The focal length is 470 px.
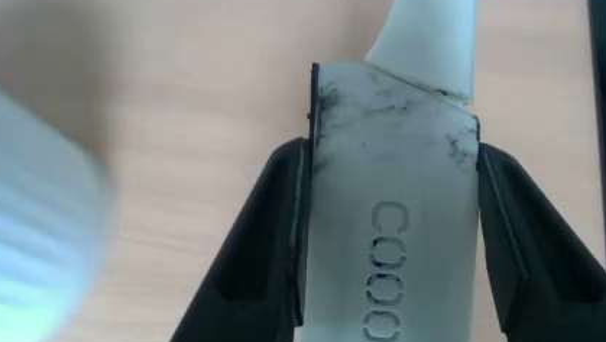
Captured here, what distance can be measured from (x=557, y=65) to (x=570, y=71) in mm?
11

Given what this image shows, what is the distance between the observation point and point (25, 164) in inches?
10.70

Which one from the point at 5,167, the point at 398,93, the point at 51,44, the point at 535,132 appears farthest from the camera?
the point at 51,44

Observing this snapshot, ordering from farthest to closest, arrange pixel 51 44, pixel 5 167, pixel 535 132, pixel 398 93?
pixel 51 44 → pixel 535 132 → pixel 5 167 → pixel 398 93

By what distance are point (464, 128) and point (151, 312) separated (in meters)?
0.27

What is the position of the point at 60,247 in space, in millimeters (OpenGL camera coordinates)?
(-144, -45, -298)

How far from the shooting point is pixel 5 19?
477 mm

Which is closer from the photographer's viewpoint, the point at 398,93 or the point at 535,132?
the point at 398,93

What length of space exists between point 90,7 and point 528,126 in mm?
409

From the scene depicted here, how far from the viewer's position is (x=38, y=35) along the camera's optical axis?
1.509 feet

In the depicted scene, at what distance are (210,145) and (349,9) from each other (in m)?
0.17

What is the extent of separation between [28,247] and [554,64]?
15.19 inches

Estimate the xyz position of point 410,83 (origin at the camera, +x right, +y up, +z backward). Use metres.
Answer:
(0.031, 0.025, -0.132)

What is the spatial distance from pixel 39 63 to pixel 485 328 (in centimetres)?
42.6

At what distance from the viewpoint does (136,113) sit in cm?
40.2

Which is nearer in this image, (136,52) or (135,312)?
(135,312)

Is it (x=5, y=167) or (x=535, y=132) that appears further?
(x=535, y=132)

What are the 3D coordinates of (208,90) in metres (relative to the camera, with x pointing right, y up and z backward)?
(-0.077, 0.067, -0.402)

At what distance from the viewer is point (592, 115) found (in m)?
0.34

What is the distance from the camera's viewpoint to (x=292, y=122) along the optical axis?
0.37m

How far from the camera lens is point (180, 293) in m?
0.33

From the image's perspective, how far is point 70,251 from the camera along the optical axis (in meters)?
0.31

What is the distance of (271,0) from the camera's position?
439 millimetres
